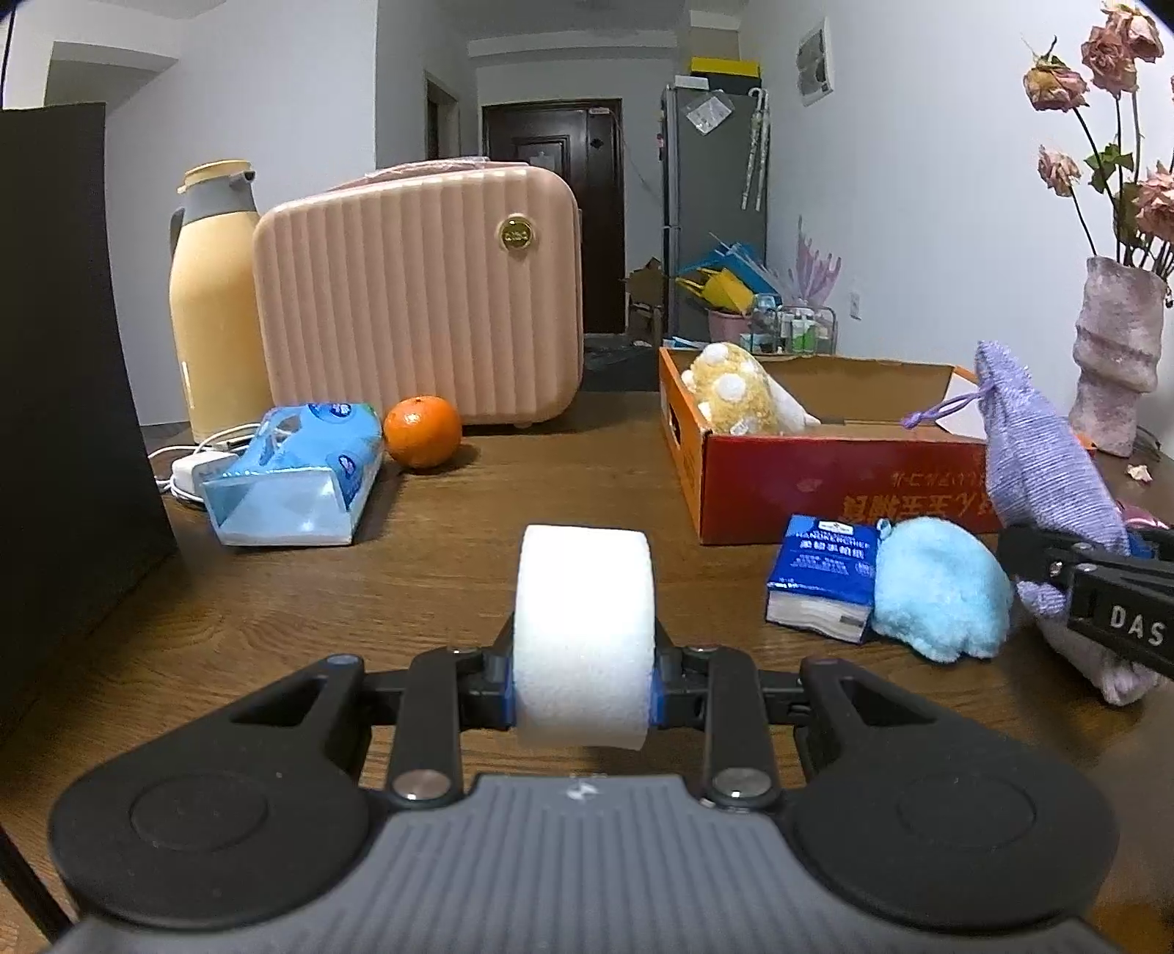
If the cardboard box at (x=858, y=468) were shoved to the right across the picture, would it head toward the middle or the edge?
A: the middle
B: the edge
B
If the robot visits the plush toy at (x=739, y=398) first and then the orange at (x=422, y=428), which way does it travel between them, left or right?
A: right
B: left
B
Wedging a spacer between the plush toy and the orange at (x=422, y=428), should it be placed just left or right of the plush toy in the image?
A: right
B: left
B
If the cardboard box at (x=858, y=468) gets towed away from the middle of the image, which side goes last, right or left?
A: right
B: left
B
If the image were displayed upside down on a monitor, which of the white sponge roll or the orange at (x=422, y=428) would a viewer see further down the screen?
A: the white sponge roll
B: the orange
B
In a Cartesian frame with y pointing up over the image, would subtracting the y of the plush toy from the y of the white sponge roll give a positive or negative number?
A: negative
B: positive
A
